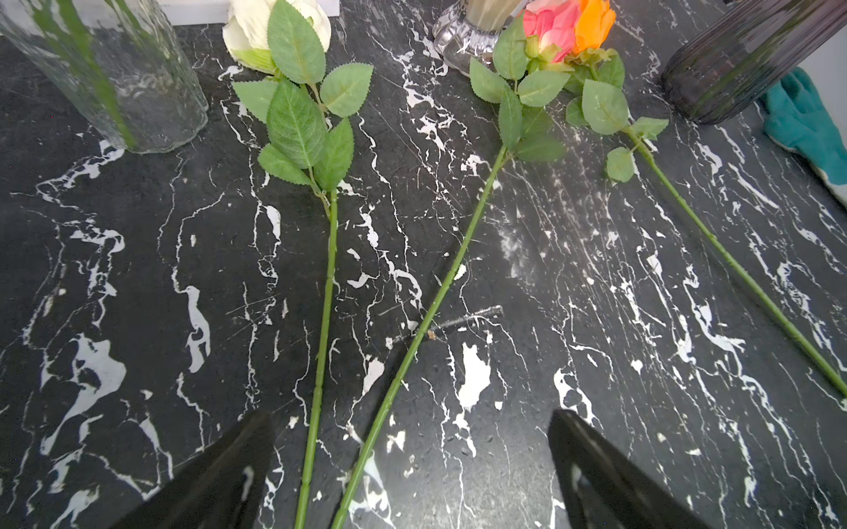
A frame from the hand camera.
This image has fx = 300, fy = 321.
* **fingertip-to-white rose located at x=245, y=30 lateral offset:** left by 13 cm
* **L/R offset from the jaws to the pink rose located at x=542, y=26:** right by 13 cm
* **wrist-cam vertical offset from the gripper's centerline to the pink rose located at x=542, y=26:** up by 15 cm
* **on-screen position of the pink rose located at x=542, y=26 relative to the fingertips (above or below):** above
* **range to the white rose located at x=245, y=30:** 23 cm
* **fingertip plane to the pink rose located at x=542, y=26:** 31 cm
